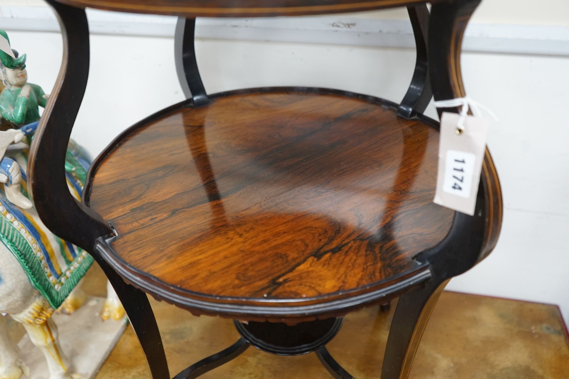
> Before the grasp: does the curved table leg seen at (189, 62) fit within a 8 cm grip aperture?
Yes
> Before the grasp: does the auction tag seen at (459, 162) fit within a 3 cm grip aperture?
No
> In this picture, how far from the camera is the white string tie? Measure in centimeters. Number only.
63.4
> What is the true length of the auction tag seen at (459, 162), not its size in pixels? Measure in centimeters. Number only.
10.1
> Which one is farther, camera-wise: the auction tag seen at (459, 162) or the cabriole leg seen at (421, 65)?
cabriole leg
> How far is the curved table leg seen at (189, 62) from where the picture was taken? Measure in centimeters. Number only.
112.9
